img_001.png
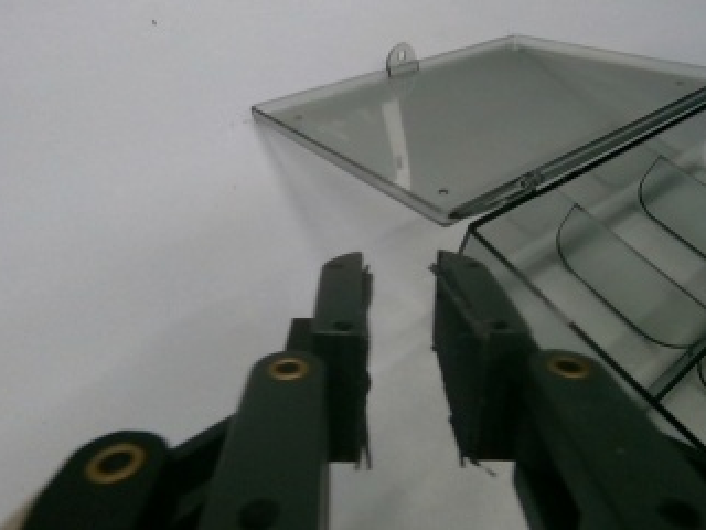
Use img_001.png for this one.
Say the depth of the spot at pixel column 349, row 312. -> 8 centimetres
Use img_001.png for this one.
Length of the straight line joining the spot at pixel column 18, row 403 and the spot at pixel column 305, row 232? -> 10 centimetres
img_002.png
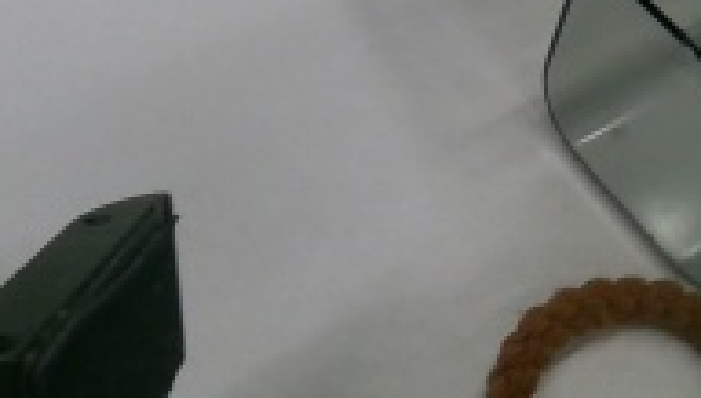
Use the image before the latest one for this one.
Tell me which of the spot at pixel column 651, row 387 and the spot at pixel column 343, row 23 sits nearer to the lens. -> The spot at pixel column 651, row 387
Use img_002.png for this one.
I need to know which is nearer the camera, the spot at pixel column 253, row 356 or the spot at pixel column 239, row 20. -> The spot at pixel column 253, row 356
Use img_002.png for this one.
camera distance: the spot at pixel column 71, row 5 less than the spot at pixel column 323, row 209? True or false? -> False
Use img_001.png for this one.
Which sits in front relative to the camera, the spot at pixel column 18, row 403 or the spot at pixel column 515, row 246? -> The spot at pixel column 18, row 403
